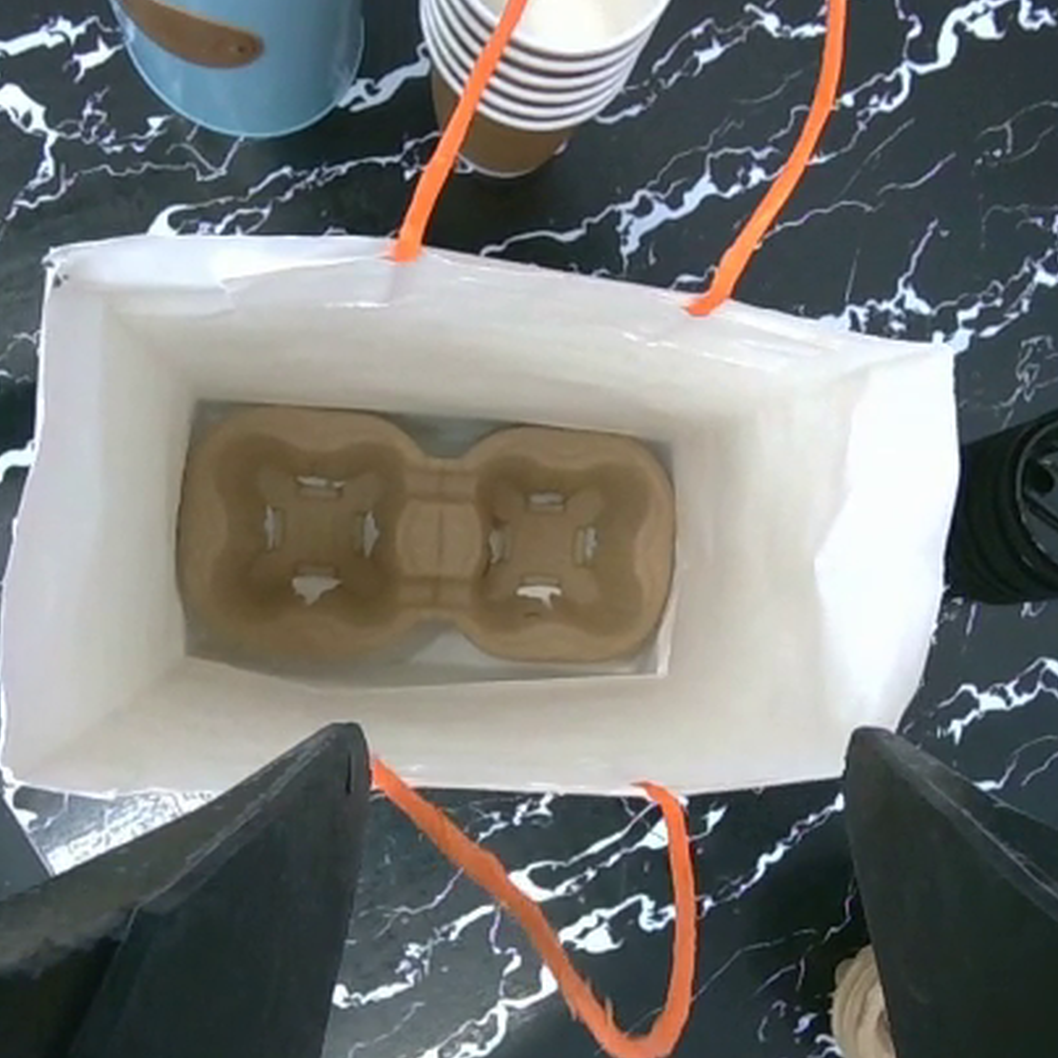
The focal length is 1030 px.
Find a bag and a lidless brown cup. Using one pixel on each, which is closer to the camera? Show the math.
Bag: at (805, 436), depth: about 31.5 cm
Lidless brown cup: at (496, 147), depth: about 45.1 cm
Depths: 31.5 < 45.1
Answer: bag
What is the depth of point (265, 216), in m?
0.47
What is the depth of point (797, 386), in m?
0.31
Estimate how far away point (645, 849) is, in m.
0.53
